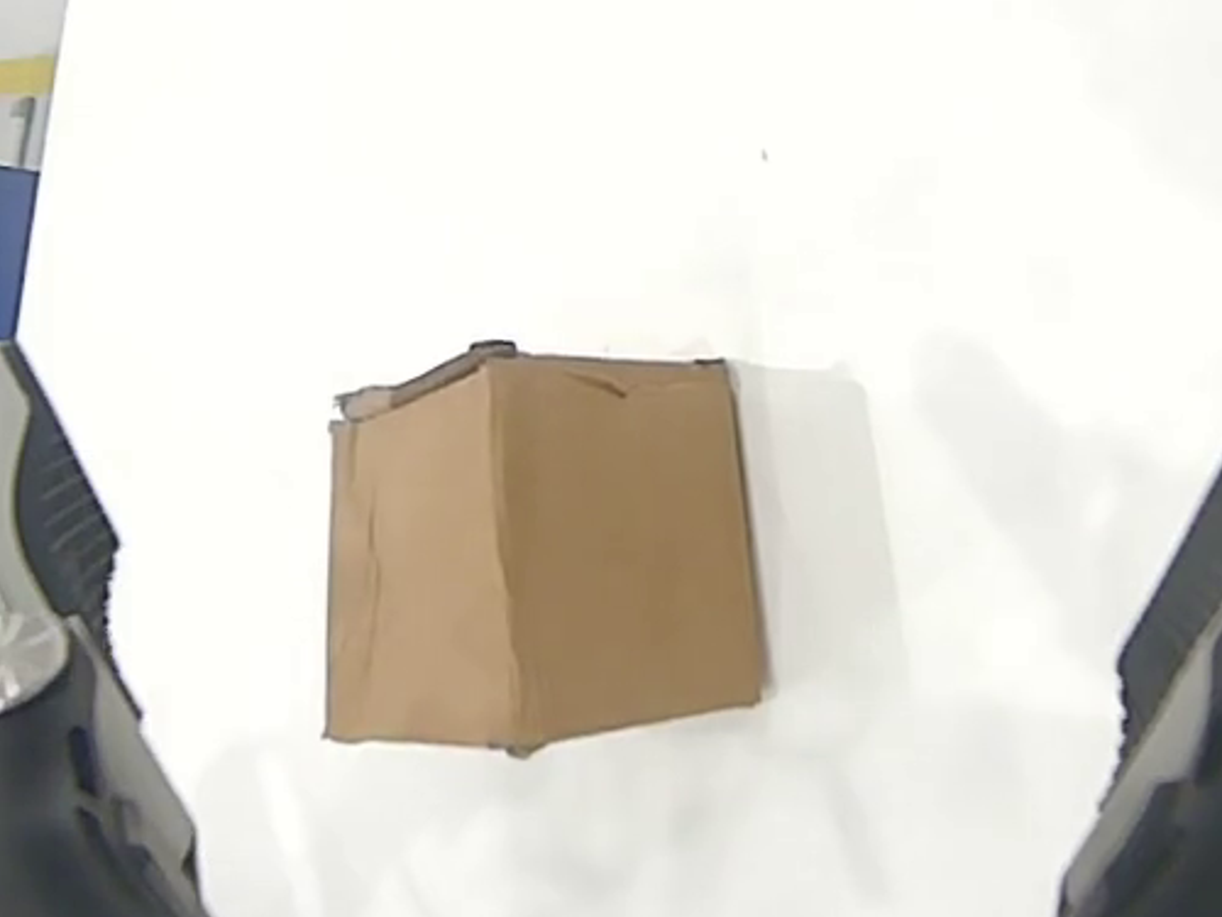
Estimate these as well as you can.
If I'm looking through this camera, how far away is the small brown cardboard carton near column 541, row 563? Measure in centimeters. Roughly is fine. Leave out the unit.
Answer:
26
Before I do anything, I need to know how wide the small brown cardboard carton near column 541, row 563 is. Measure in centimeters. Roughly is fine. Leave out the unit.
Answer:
11
